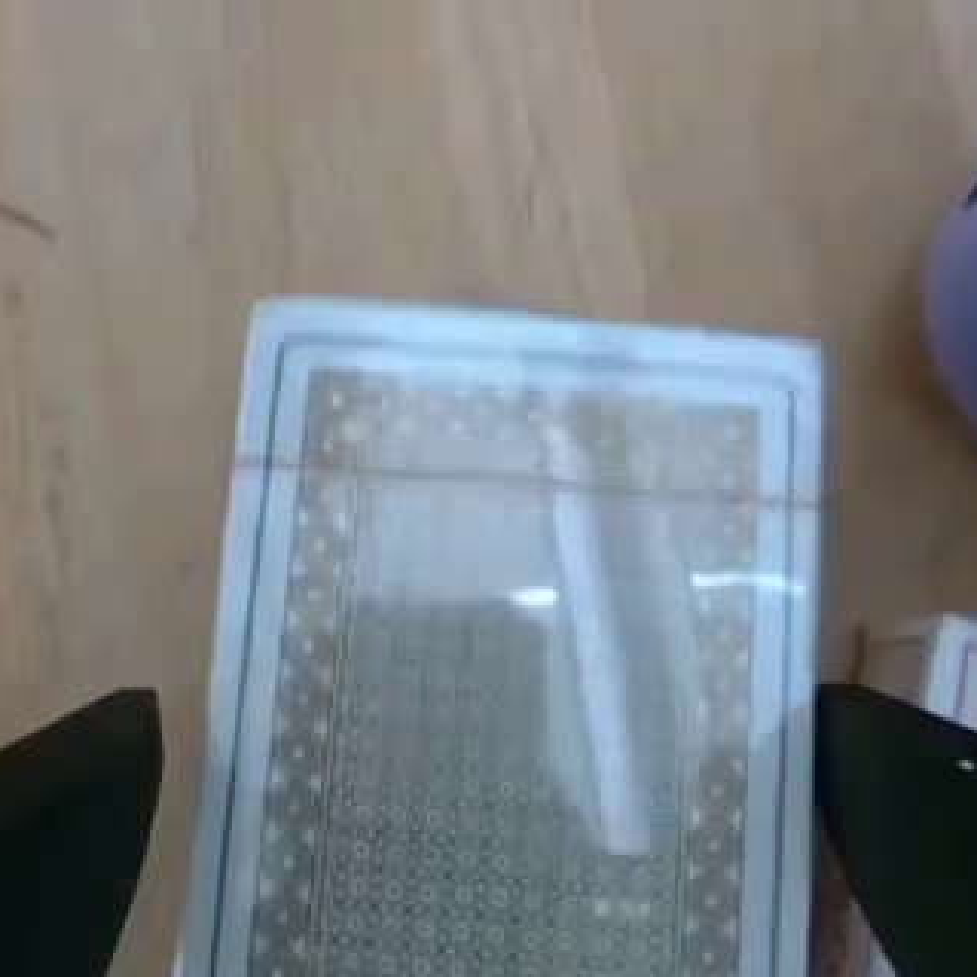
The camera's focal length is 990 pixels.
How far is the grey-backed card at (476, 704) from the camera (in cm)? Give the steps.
Physical size ≈ 6.2 cm
Edges: (210, 697), (811, 713)
Size in the image = √((811 − 210)² + (713 − 697)²) = 601 px
Depth = focal length × physical size ÷ size in the image = 990 × 6.2 ÷ 601 = 10.2 cm
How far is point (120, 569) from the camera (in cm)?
12.4
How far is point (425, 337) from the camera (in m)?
0.109
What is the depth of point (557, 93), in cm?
13.5
